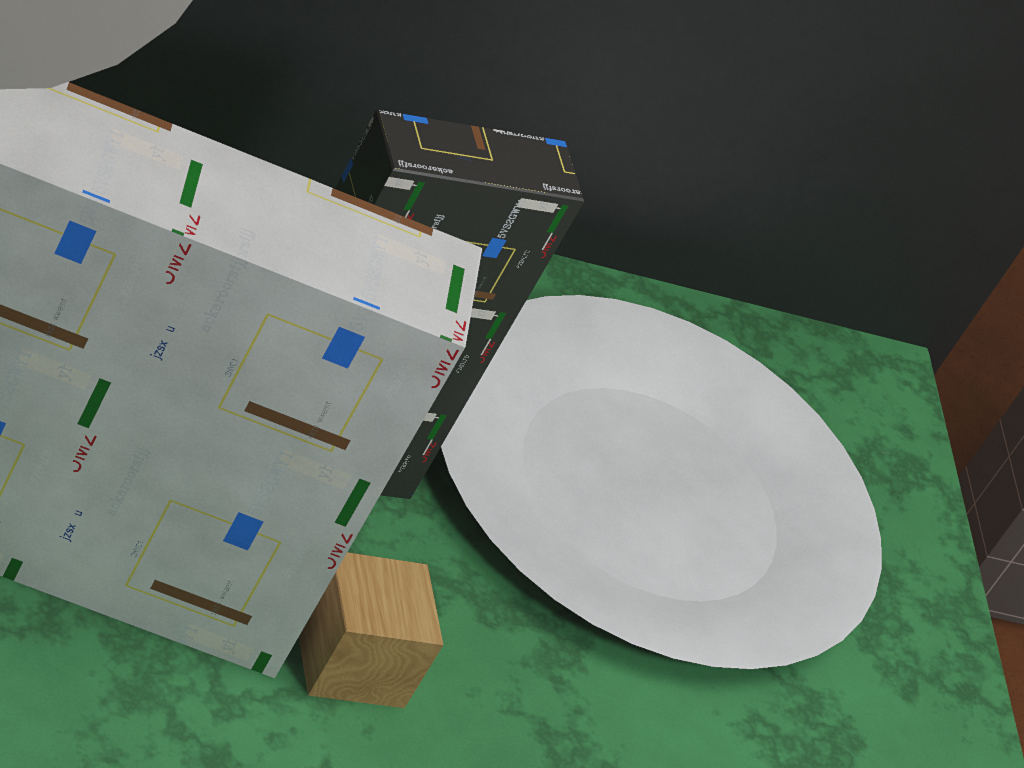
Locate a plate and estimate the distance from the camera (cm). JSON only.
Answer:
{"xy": [666, 486], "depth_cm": 165.2}

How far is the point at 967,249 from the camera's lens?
1.76 m

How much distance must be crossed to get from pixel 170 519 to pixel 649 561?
0.26 metres

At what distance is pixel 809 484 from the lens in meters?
1.68

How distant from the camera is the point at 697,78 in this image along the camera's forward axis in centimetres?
166.8

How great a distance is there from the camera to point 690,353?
1.71 metres

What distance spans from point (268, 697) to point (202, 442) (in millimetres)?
125

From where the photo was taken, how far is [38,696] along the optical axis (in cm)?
142.8

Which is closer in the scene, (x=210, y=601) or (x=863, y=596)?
(x=210, y=601)

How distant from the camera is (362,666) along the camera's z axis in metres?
1.48

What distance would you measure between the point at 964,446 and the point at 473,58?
4.161 ft

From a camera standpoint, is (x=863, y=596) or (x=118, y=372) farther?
(x=863, y=596)

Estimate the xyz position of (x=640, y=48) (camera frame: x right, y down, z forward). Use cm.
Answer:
(5.6, -14.6, 165.3)

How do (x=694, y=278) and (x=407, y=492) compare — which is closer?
(x=407, y=492)

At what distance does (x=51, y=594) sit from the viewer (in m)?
1.47

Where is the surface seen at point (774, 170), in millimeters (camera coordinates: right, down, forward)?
(119, -97, 1712)

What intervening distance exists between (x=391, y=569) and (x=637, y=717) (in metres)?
0.13

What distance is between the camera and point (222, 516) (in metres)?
1.43
